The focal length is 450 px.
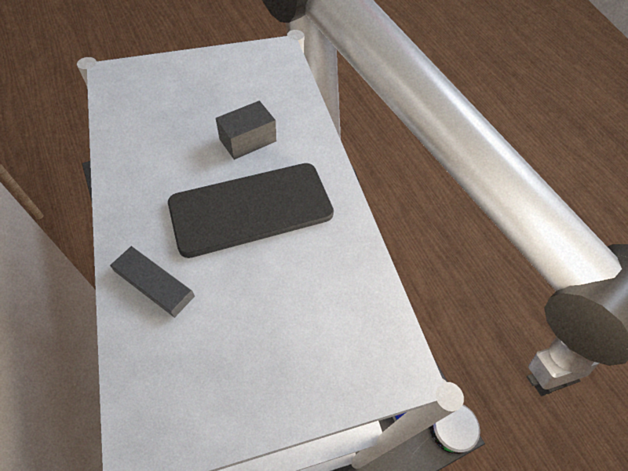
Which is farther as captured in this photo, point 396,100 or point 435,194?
point 435,194

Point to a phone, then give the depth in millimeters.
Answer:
[248,209], 407 millimeters

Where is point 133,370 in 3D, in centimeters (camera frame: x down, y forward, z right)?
(10.1, 33.5, -13.6)

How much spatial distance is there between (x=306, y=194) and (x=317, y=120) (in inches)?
4.21

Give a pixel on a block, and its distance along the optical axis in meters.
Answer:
(152,281), 0.360 meters

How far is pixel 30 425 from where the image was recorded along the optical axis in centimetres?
79.6

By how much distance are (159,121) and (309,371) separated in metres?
0.305

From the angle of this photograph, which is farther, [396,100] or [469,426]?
[469,426]

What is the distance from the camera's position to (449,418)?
813 millimetres

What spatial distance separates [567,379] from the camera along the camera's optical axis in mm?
622

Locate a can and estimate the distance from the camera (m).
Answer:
(457,431), 0.803 m

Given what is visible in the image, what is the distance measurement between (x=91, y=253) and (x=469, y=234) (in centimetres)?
155.1

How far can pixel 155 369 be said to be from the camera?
13.24 inches

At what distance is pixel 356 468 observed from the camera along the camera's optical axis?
786 mm

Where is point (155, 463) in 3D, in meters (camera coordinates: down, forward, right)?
(0.155, 0.303, -0.108)

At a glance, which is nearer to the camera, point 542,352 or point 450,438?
point 542,352

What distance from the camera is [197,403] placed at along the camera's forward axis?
325 millimetres

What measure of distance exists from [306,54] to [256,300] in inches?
17.63

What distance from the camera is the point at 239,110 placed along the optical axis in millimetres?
442

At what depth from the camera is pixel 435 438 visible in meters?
0.811
